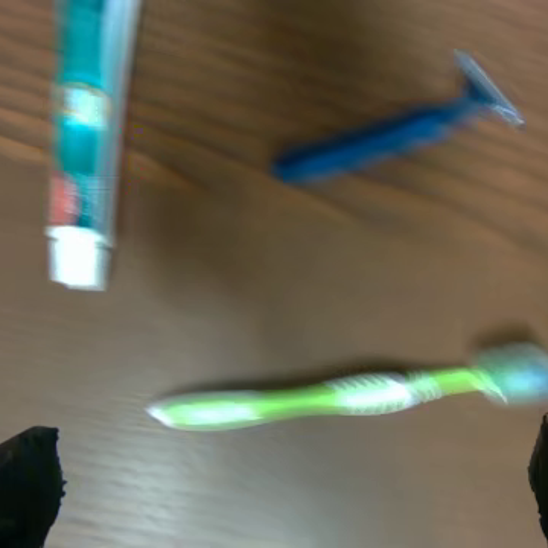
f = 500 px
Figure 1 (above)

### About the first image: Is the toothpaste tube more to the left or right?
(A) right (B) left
(B) left

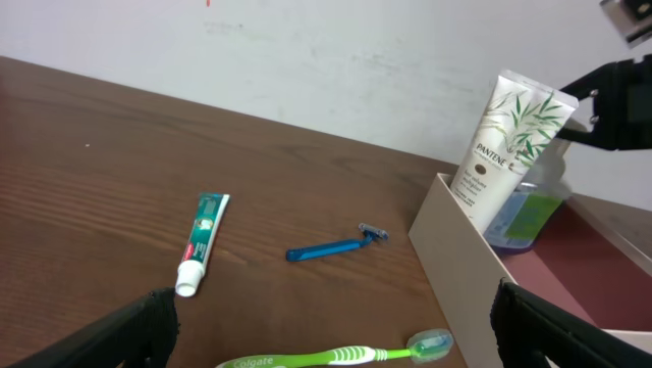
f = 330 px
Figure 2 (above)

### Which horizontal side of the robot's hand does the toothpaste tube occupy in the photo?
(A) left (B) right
(A) left

